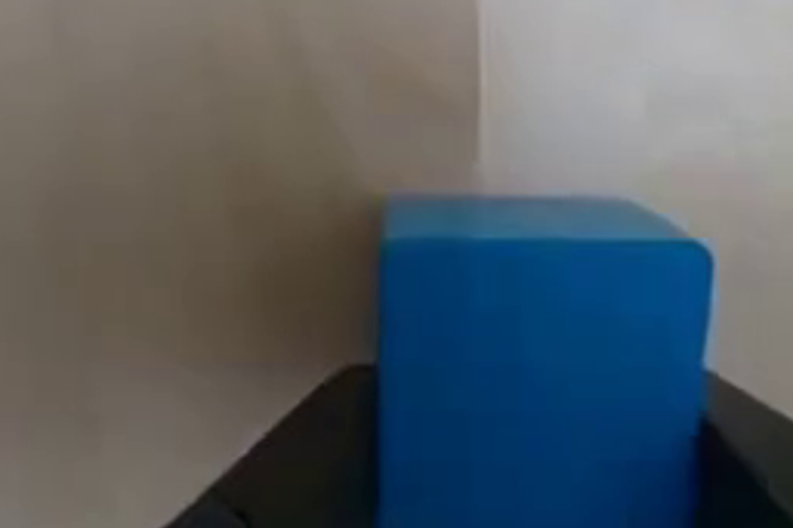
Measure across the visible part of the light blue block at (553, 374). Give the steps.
Actual size ≈ 2.8 cm
Opposite edges: (382, 371), (702, 377)
Size in the image = sqrt((702 - 382)^2 + (377 - 371)^2) = 320 px
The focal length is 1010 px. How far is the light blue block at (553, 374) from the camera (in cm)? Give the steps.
Depth = focal length * actual size / size in the image = 1010 * 2.8 / 320 = 8.8 cm
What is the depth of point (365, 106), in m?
0.11
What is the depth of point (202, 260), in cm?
11.2
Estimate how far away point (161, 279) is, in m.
0.11
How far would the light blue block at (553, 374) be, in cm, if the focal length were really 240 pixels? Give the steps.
Depth = focal length * actual size / size in the image = 240 * 2.8 / 320 = 2.1 cm
